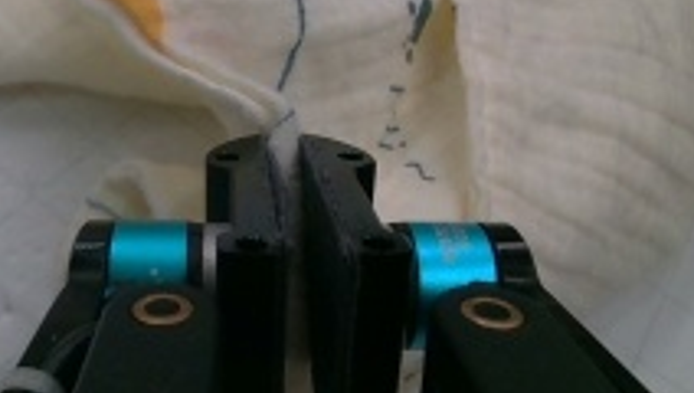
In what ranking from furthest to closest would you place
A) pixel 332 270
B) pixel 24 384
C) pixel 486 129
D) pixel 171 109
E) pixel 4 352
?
pixel 171 109 → pixel 486 129 → pixel 4 352 → pixel 332 270 → pixel 24 384

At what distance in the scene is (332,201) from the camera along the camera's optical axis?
9.0 cm

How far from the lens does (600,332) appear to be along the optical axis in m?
0.166

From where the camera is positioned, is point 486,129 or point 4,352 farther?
point 486,129

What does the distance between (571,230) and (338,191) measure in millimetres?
71

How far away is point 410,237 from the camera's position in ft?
0.292

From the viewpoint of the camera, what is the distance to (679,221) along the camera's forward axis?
0.597ft

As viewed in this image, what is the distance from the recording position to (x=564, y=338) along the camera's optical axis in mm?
73

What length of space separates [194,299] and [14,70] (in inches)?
4.26

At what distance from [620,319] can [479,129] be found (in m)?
0.058

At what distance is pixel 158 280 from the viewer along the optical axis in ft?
0.270

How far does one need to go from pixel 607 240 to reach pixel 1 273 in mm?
124

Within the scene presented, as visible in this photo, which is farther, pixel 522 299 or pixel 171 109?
pixel 171 109

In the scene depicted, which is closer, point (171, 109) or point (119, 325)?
point (119, 325)

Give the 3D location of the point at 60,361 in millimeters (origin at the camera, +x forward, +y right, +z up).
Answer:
(70, -30, -17)

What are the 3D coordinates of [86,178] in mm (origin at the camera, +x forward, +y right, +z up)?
(152, -58, 4)

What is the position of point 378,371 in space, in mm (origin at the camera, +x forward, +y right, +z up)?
(84, 3, -20)

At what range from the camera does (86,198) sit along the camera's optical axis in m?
0.149

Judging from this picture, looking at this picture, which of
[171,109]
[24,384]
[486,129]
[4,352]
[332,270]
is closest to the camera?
[24,384]

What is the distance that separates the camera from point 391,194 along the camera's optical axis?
0.148 metres

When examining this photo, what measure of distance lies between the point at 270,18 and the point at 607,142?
0.251 ft

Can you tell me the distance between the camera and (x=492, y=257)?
8.9 cm

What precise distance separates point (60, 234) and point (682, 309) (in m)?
0.140
